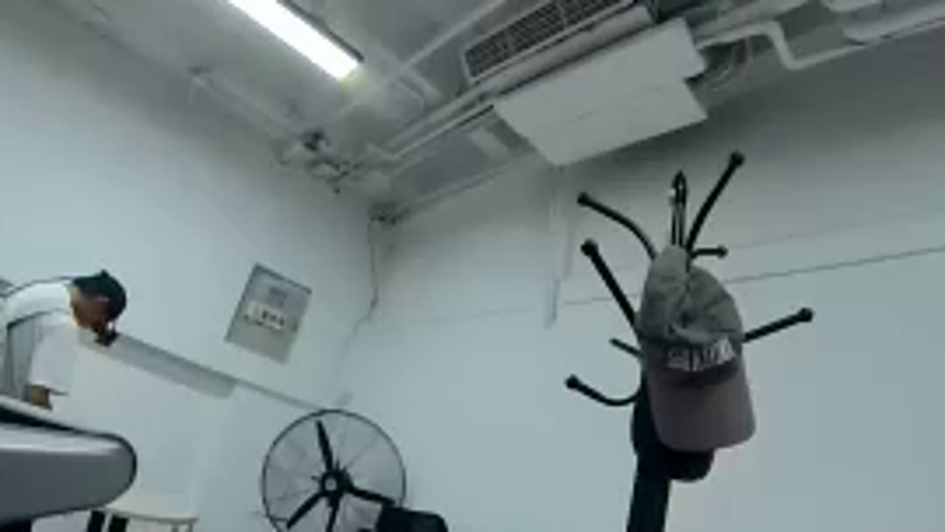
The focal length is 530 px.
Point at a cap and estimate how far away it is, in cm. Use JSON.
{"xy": [694, 330], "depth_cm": 57.3}
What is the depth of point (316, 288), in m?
3.633
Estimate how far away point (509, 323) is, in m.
2.736
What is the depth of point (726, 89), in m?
2.271
